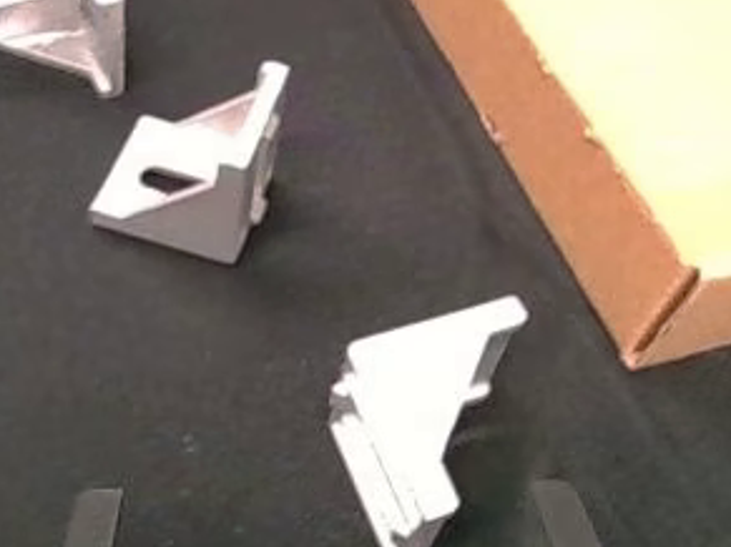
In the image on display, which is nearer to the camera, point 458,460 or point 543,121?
point 458,460

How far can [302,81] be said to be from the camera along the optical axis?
29.1cm

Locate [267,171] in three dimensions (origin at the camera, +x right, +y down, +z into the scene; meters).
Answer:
(-0.026, -0.027, 0.255)

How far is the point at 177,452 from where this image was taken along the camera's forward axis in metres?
0.22

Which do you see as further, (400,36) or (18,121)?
(400,36)

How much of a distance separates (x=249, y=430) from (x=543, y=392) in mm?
72

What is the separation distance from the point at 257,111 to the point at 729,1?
20.4cm

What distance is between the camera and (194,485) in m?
0.22

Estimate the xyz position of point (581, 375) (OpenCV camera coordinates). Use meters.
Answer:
(0.052, 0.024, 0.252)

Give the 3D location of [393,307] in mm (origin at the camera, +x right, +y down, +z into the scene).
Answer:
(6, 8, 252)

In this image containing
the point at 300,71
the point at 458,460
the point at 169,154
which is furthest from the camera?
the point at 300,71

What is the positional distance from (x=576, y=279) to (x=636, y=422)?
0.04 metres

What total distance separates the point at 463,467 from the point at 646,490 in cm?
4.2

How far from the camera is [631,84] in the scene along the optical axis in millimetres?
316

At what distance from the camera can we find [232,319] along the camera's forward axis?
24.1cm

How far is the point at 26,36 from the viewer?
0.28 metres

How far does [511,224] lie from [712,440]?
7.2cm

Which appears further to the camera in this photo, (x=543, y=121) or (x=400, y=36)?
(x=400, y=36)

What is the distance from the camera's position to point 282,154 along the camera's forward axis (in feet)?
0.90

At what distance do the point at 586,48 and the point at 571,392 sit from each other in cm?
12.6

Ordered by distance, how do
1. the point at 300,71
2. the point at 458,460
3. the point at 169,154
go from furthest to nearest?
the point at 300,71, the point at 169,154, the point at 458,460

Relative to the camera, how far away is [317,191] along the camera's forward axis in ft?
0.88

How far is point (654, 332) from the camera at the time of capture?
24.4cm
